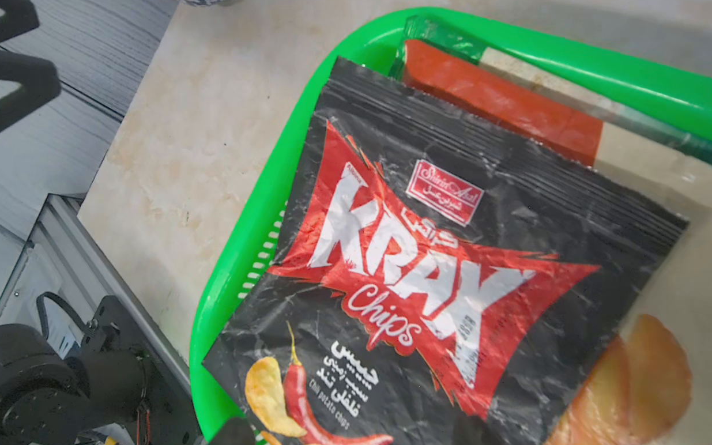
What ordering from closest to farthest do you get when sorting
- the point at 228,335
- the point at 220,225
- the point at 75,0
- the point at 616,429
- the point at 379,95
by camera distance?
the point at 616,429 < the point at 379,95 < the point at 228,335 < the point at 220,225 < the point at 75,0

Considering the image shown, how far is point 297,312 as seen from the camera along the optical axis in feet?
0.692

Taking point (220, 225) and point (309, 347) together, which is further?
point (220, 225)

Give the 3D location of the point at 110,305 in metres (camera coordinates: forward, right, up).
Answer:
(0.426, -0.268, -0.083)

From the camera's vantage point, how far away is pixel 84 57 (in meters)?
0.464

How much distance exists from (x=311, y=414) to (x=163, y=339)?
26.6cm

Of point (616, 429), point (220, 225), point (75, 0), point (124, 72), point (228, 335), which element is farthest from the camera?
point (124, 72)

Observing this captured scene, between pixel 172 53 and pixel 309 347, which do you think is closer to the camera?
pixel 309 347

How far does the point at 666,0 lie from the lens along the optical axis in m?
0.232

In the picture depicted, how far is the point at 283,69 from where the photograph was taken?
371 mm

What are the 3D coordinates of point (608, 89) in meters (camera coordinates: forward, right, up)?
(0.164, 0.108, 0.053)

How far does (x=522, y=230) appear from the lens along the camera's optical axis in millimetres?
164

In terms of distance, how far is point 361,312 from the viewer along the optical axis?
0.197 metres

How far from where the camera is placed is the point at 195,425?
0.347 metres

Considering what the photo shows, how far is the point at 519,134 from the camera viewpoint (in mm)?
167

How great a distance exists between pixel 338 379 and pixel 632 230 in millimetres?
142

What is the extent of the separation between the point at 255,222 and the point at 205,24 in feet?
1.014

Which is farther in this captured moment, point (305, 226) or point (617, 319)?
point (305, 226)

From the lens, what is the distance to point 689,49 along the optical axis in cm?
22.4

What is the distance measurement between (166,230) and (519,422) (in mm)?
380

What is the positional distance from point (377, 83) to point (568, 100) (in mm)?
86

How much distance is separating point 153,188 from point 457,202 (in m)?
0.380

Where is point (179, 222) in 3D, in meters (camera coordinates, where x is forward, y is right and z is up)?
(0.410, -0.188, 0.000)
